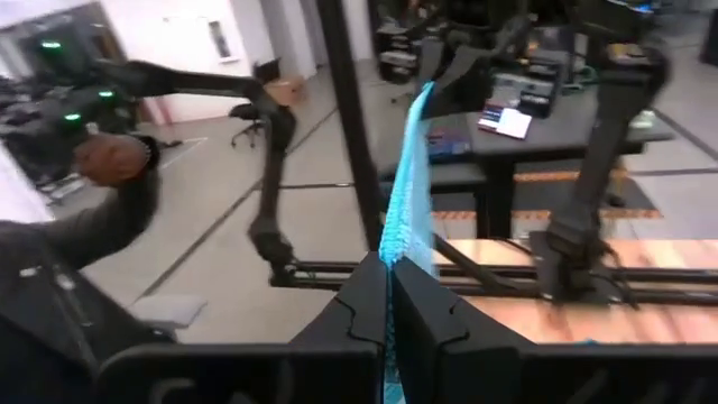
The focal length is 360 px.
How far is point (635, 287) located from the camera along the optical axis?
0.651 metres

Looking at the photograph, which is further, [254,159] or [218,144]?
[218,144]

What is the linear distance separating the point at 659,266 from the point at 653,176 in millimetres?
2297

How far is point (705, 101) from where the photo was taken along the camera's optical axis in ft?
10.633

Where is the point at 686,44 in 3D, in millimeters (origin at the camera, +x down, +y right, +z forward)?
(-2025, 4197, 4561)

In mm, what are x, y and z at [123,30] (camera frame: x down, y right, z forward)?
(-2176, -2889, 4510)

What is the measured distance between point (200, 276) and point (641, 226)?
2.698 metres

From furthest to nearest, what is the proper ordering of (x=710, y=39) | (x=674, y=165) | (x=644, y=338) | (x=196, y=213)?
(x=710, y=39)
(x=196, y=213)
(x=674, y=165)
(x=644, y=338)

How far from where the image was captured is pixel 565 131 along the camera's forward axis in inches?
37.30

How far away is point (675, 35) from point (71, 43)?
7.244 meters

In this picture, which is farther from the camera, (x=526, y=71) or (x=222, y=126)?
(x=222, y=126)

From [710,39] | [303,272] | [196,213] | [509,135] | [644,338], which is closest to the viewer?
[644,338]

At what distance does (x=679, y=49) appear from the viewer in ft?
14.648

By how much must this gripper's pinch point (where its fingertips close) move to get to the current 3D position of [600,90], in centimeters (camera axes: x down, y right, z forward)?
(-19.4, 36.9, 44.5)

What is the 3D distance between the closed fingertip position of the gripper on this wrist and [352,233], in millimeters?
2362

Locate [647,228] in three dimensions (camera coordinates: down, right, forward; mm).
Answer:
(135, 1659, 2032)

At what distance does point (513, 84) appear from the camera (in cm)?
32.4

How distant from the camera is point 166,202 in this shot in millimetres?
3476

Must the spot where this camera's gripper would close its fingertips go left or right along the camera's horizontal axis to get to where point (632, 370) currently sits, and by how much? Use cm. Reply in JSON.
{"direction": "right", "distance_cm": 1.7}

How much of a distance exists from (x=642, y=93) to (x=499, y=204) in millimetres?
555

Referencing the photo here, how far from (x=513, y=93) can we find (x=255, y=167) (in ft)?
12.300

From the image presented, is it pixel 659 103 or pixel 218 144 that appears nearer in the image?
pixel 659 103

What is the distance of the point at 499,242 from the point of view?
836 mm

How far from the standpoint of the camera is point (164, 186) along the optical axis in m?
3.830

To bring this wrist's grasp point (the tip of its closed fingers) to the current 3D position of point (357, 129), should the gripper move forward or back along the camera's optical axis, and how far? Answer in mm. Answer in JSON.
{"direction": "forward", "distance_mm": 496}

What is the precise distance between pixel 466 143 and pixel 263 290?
1504 mm

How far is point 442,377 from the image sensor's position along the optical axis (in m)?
0.060
